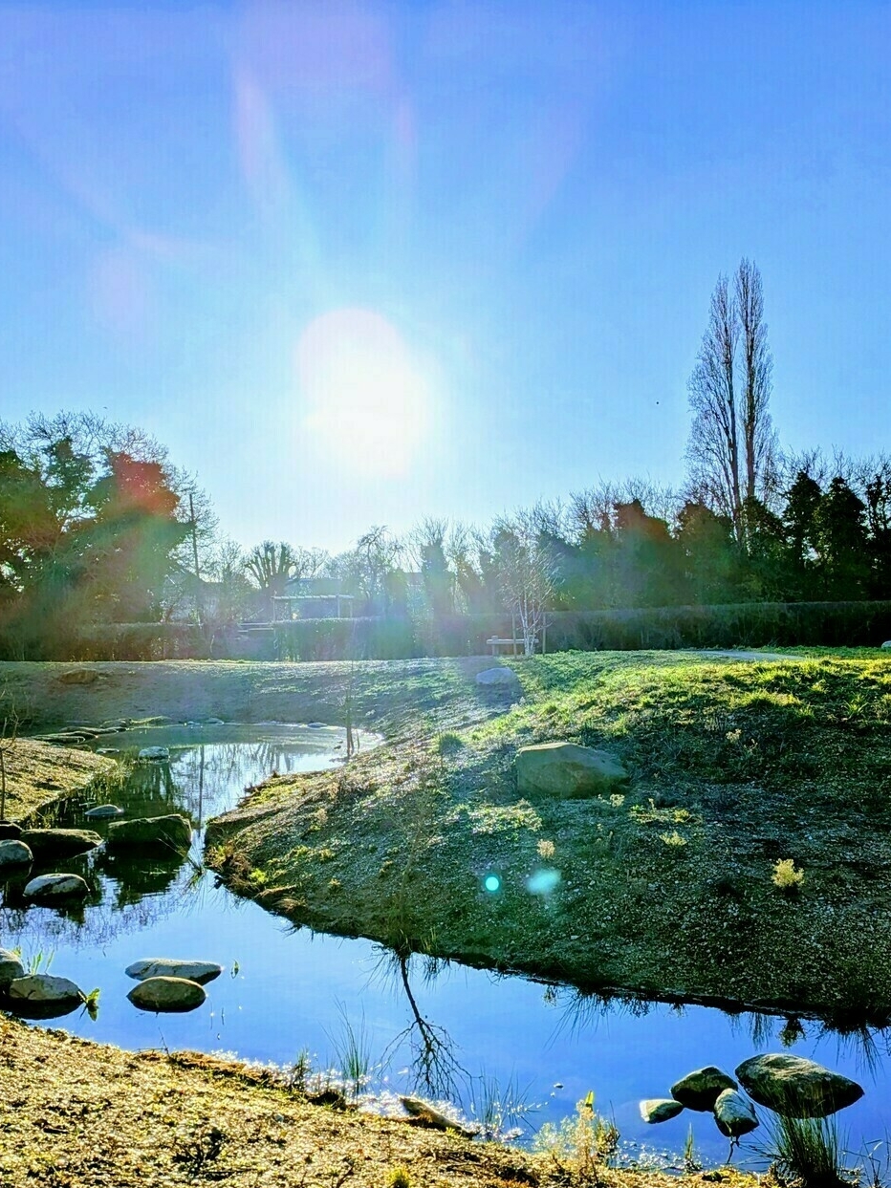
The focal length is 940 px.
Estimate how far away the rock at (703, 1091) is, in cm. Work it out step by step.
Opposite edges: (683, 1105), (721, 1070)
True size: about 29.1 cm
Apparent size = sqrt((721 - 683)^2 + (1105 - 1070)^2) = 52 px
Distance = focal length * true size / apparent size = 940 * 29.1 / 52 = 526.0 cm
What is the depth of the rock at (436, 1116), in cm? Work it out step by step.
Opposite edges: (399, 1101), (475, 1134)
True size: about 43.5 cm
Apparent size = sqrt((475 - 399)^2 + (1134 - 1101)^2) = 83 px
Distance = focal length * true size / apparent size = 940 * 43.5 / 83 = 492.7 cm
